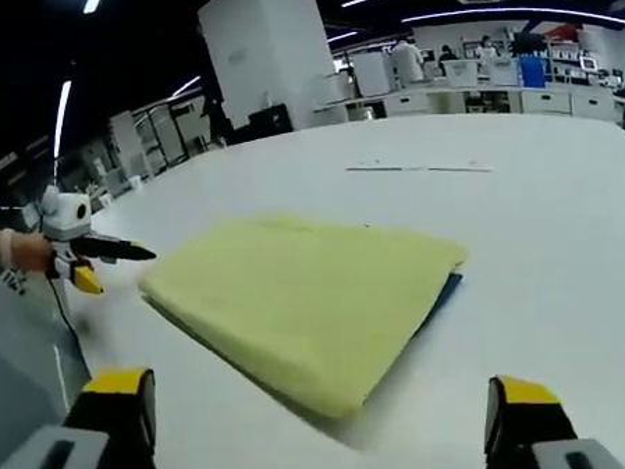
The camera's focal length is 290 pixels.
Checking: how far is the point at column 415, row 22 from my camera right now (cm)?
=> Its depth is about 500 centimetres.
Checking: how far is the point at column 141, row 402 from my camera right now (cm)?
=> Its depth is about 7 centimetres.
Checking: how far is the point at column 274, row 139 from my camera right now (cm)?
=> Its depth is about 129 centimetres.
Checking: how far is the point at column 440, row 14 from my camera right now (cm)?
=> Its depth is about 449 centimetres.
Checking: how far is the point at column 91, row 372 from my camera right now (cm)?
=> Its depth is about 24 centimetres.
